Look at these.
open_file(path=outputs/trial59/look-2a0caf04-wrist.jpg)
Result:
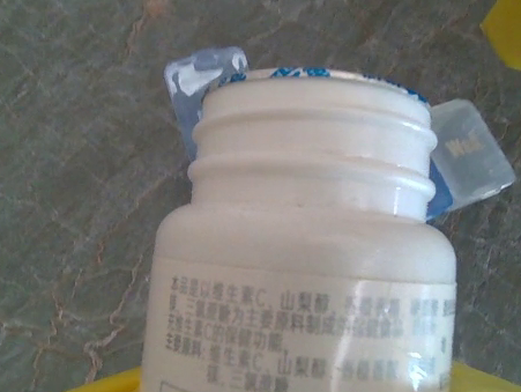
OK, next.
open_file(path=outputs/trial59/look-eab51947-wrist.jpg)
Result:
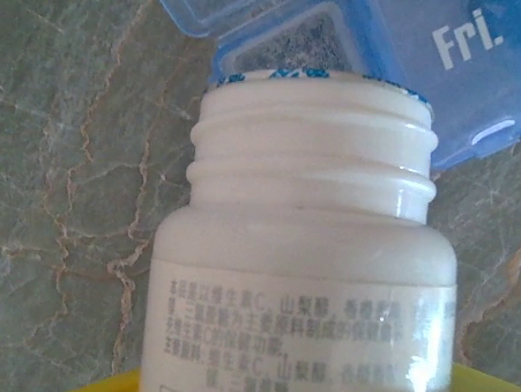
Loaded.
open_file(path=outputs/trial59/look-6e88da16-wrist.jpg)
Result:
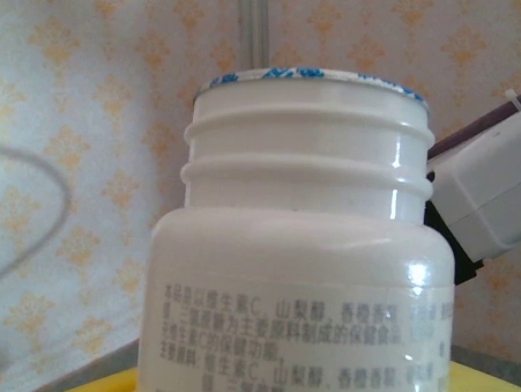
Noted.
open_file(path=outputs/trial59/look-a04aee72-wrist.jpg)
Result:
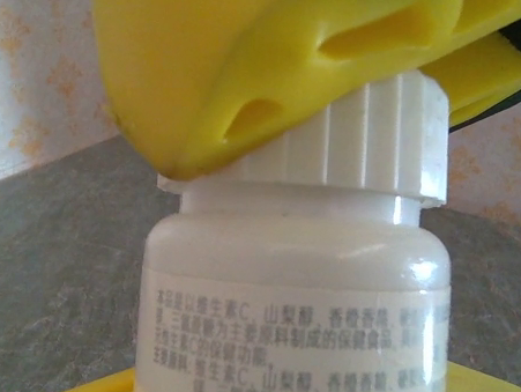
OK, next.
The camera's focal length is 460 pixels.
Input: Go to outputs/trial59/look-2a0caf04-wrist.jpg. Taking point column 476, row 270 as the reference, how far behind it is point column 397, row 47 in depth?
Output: Roughly 0.038m.
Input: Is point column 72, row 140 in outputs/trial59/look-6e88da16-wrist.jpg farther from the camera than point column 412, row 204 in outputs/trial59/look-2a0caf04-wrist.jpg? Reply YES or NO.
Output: YES.
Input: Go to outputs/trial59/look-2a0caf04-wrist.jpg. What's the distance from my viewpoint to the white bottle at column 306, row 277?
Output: Roughly 0.054m.
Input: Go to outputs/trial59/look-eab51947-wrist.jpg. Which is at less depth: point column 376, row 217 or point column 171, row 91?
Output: Point column 376, row 217.
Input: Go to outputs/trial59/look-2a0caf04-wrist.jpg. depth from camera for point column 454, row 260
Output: Roughly 0.066m.
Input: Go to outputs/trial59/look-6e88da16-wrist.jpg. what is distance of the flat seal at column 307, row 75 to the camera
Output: Roughly 0.059m.
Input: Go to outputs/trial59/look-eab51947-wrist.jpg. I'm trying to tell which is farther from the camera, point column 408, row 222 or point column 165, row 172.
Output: Point column 165, row 172.
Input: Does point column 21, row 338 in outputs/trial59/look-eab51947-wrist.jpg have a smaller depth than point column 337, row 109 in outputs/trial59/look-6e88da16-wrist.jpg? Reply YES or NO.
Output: NO.
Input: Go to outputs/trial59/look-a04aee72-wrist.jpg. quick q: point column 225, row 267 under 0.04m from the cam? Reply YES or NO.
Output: NO.
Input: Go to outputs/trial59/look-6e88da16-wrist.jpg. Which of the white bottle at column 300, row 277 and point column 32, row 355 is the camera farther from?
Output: Point column 32, row 355.
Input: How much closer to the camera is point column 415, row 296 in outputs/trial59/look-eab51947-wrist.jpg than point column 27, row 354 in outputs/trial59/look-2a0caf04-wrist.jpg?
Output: 0.093m.
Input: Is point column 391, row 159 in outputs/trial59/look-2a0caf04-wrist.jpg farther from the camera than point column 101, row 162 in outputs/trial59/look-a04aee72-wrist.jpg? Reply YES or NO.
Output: NO.
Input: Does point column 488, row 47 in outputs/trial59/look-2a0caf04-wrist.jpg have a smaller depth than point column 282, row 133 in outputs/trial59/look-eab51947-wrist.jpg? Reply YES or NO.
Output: NO.
